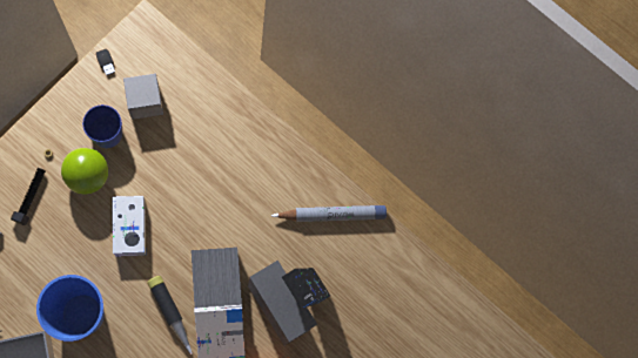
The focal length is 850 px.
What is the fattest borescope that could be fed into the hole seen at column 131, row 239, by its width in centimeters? 2cm
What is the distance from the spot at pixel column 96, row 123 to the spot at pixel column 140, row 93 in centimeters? 7cm
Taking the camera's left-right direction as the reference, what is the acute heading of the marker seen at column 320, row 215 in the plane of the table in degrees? 3 deg
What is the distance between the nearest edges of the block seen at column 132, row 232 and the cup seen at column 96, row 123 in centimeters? 7cm
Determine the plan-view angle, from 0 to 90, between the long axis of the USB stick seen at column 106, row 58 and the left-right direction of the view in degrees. 66 deg
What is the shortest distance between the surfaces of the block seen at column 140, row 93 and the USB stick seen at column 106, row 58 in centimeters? 3cm
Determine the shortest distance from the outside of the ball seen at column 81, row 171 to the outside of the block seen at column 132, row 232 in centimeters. 2cm
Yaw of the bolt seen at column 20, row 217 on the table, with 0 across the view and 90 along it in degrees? 70 deg
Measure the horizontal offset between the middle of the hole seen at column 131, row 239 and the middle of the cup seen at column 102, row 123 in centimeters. 15cm
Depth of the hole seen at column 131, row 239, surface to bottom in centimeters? 2cm
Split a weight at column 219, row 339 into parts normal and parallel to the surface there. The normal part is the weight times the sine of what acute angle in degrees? 65 deg
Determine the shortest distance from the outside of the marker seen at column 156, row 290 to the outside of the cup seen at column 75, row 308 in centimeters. 6cm
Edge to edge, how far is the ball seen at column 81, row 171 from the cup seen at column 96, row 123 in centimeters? 1cm
